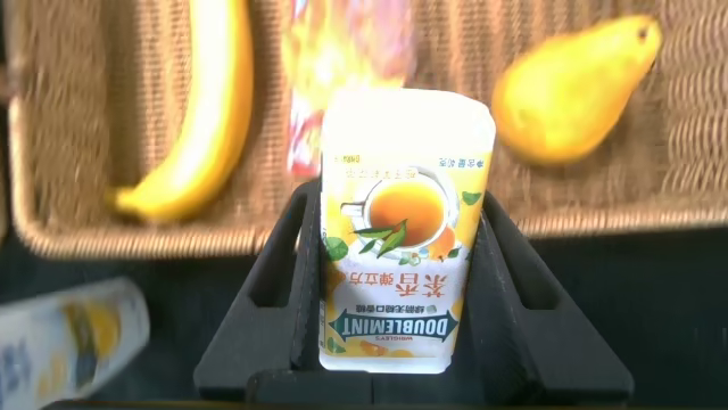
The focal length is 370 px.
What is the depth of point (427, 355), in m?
0.11
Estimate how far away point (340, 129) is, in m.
0.08
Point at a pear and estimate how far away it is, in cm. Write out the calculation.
Position in the image: (568, 97)
Endpoints: (541, 43), (618, 120)
Size in the image = √((618 − 541)² + (120 − 43)²) = 109 px
Physical size ≈ 5.6 cm
Distance = focal length × physical size / size in the image = 370 × 5.6 / 109 = 19.0 cm
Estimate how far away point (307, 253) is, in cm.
8.7
